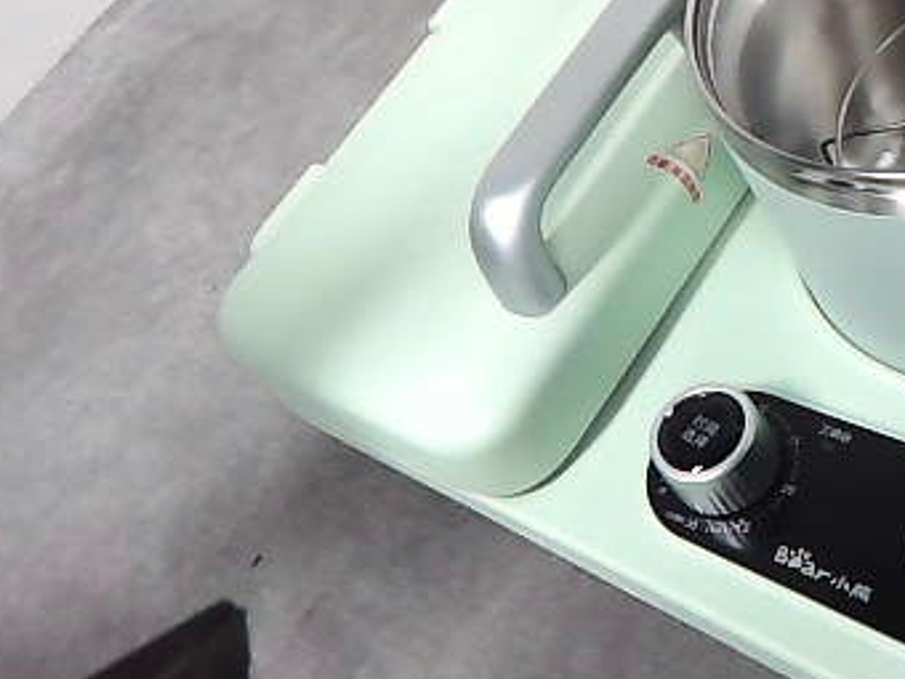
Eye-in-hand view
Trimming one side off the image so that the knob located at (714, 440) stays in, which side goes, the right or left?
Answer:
left
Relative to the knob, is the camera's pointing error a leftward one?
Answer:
yes
